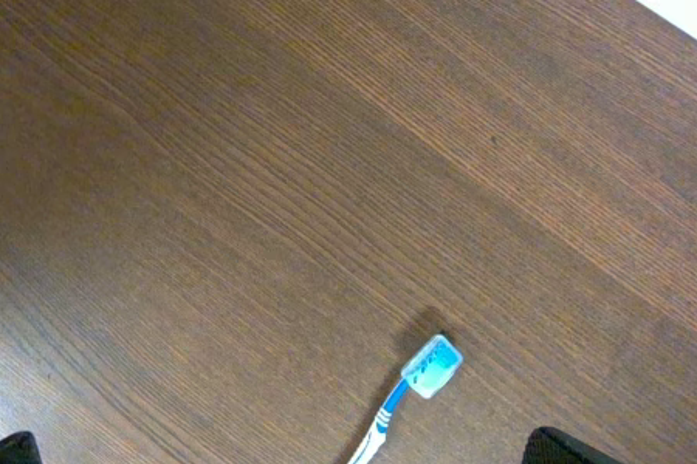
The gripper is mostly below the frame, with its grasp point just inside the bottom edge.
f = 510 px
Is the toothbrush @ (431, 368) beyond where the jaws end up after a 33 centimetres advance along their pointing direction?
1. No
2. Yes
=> 1
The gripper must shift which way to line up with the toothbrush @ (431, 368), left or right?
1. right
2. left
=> 1
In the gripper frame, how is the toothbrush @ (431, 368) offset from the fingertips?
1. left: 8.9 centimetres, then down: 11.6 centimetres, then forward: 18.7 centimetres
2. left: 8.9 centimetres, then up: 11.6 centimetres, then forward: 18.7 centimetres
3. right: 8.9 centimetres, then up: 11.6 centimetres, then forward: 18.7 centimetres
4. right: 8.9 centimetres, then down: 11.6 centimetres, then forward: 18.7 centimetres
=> 4
